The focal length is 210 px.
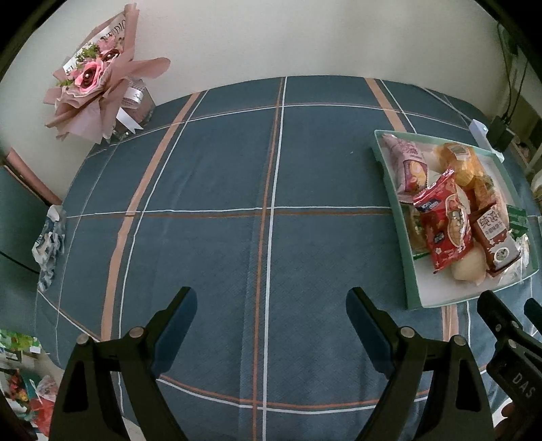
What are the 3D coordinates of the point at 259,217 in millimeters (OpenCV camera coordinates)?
(-12, -18, 237)

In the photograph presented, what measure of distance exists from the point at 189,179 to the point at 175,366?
25.0 centimetres

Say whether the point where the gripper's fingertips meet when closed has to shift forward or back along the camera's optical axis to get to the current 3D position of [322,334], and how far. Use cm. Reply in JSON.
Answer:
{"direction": "forward", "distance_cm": 4.1}

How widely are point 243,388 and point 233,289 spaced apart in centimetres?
10.3

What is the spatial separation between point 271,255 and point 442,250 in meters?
0.18

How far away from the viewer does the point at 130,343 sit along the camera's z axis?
5.8cm

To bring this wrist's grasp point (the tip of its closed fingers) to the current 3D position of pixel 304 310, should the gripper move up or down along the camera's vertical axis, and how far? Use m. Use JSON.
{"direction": "down", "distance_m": 0.039}

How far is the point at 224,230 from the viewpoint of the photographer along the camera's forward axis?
0.24 metres

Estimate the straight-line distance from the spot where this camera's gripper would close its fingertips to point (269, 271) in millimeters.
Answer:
77

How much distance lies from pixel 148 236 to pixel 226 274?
13.6cm

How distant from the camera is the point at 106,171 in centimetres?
36.4

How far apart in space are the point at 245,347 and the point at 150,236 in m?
0.19

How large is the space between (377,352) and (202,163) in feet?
1.03

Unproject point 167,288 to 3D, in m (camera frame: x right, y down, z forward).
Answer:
(-0.119, 0.065, 0.216)

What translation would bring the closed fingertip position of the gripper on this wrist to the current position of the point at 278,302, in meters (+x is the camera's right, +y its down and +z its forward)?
(0.008, 0.032, 0.062)

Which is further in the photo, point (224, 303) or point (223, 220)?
point (223, 220)

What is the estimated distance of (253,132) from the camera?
308 millimetres

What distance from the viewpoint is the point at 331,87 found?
0.35m

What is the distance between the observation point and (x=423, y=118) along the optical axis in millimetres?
276

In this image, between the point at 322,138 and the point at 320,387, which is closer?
the point at 320,387

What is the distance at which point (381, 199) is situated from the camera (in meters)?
0.22

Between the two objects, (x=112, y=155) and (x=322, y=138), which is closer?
(x=322, y=138)

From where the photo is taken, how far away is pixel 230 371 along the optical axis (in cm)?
16.7

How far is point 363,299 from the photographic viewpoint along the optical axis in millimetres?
89

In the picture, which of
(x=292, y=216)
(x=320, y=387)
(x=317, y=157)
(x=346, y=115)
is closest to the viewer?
(x=320, y=387)

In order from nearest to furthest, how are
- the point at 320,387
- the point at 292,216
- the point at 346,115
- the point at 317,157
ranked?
1. the point at 320,387
2. the point at 292,216
3. the point at 317,157
4. the point at 346,115

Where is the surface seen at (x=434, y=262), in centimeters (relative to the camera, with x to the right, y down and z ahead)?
(16.4, 2.9, 15.8)
